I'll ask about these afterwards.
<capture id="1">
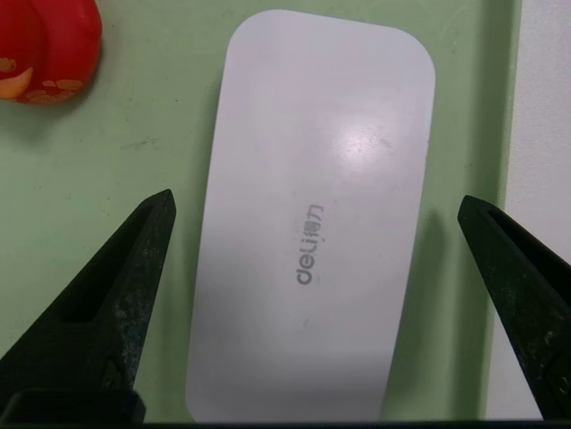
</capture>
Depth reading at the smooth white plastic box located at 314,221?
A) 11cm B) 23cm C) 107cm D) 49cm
A

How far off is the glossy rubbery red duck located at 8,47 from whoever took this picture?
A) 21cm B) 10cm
B

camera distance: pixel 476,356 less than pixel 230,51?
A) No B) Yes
A

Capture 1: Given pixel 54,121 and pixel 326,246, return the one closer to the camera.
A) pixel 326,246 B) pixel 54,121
A

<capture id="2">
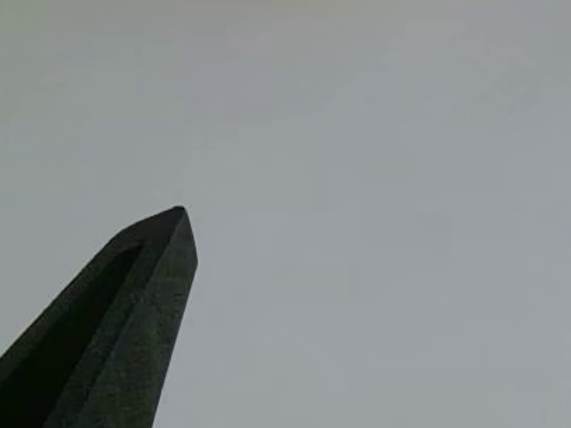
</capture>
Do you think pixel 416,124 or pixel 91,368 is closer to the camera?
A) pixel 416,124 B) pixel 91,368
B

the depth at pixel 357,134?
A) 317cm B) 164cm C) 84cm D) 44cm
D

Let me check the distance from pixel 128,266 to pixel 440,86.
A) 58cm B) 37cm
B

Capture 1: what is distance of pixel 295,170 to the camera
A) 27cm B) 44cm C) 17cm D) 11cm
D

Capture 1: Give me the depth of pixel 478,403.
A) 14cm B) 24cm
A

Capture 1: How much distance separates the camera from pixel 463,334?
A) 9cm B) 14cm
B

